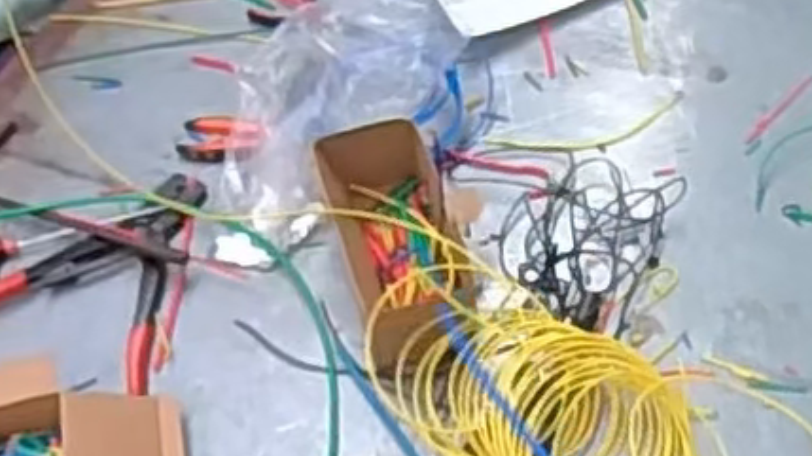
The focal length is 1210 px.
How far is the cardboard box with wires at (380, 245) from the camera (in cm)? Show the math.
Opposite edges: (325, 136), (393, 380)
Physical size ≈ 24.2 cm
Size in the image = √((393 - 325)² + (380 - 136)²) = 253 px
Distance from the camera = focal length · physical size / size in the image = 1210 · 24.2 / 253 = 115.7 cm
